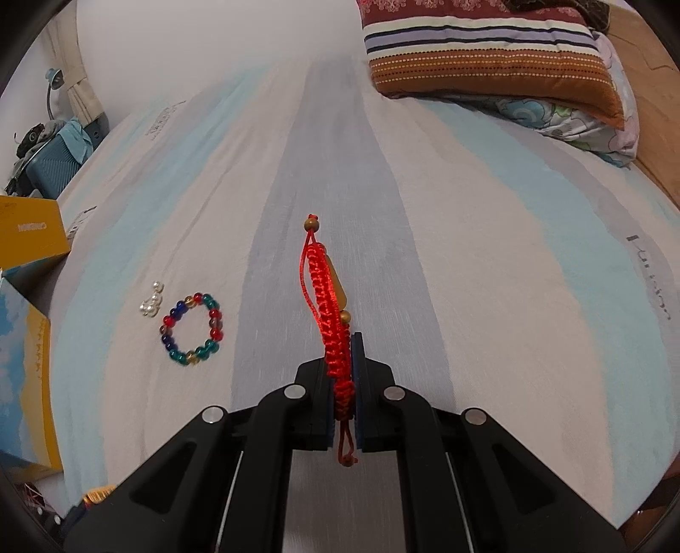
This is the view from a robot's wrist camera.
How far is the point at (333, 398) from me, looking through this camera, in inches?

The depth is 3.2 in.

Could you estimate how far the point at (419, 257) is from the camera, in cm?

It's about 21.4 cm away.

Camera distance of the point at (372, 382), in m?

About 0.087 m from the camera.

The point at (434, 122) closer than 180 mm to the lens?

no

